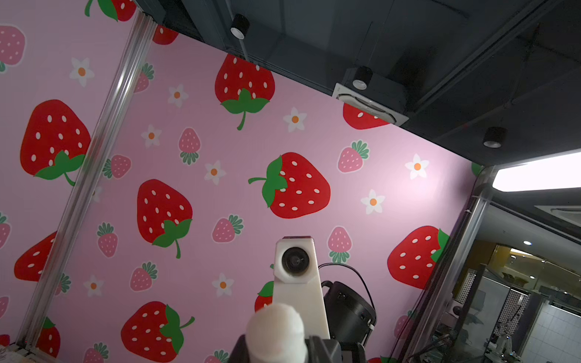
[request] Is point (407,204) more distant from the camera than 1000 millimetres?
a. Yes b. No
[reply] b
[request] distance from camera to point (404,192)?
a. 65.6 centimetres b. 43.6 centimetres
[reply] a
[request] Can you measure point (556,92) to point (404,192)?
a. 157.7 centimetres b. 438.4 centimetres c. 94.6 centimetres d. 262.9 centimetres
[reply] d
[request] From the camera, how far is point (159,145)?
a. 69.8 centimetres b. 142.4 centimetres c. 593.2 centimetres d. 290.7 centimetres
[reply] a
